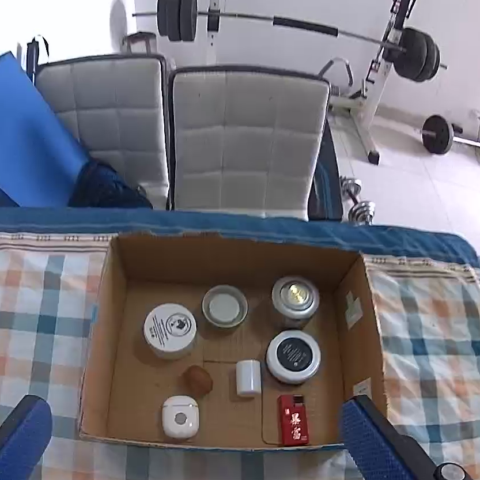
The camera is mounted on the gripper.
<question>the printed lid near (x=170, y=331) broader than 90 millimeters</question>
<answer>No</answer>
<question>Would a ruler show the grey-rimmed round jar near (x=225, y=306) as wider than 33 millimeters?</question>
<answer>Yes</answer>
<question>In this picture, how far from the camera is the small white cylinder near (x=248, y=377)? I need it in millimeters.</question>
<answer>Depth: 439 millimeters.</answer>
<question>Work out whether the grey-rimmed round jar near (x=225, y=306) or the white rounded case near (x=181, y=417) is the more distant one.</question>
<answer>The grey-rimmed round jar is the farther one.</answer>
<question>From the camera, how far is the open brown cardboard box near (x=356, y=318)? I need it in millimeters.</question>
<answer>Its depth is about 440 millimeters.</answer>
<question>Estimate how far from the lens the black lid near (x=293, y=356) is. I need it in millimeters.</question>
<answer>447 millimeters from the camera.</answer>
